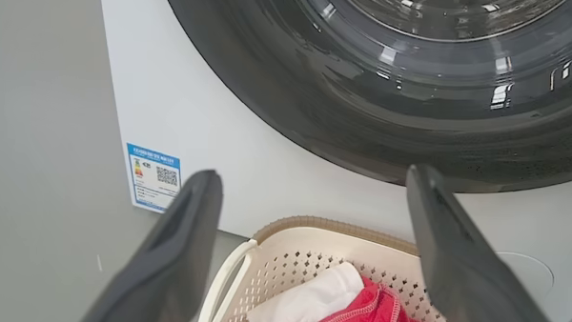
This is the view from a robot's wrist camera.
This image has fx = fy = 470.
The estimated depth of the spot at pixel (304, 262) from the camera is 53.0 cm.
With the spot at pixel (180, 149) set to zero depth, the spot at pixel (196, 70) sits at -8.2 cm.
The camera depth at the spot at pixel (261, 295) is 52.7 cm.
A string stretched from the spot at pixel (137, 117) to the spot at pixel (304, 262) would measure 24.7 cm.
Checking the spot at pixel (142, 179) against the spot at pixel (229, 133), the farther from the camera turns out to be the spot at pixel (142, 179).
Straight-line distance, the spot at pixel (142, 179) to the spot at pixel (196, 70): 20.2 cm.
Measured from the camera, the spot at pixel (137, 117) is 52.8 cm away.
